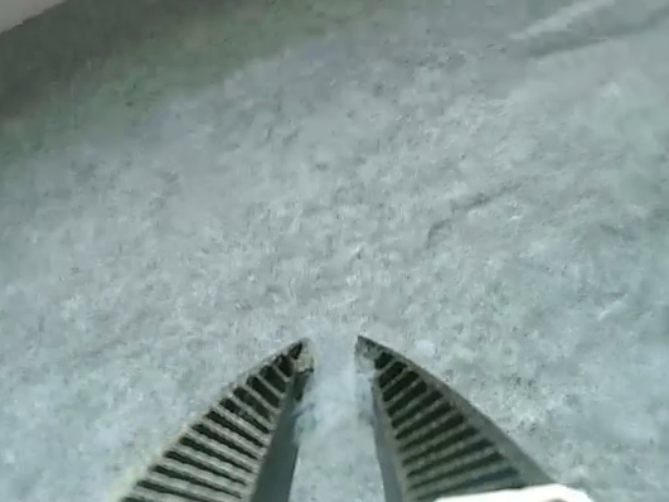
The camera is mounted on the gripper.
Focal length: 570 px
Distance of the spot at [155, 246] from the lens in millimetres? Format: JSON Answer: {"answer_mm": 265}
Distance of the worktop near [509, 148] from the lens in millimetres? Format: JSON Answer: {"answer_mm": 220}
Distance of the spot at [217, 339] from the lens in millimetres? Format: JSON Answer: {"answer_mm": 224}
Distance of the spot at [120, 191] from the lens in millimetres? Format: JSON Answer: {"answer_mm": 297}
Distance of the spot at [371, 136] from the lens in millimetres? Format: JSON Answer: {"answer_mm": 251}
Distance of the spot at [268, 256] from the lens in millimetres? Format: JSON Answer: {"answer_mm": 236}
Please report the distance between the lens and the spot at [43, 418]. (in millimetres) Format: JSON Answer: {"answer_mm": 238}
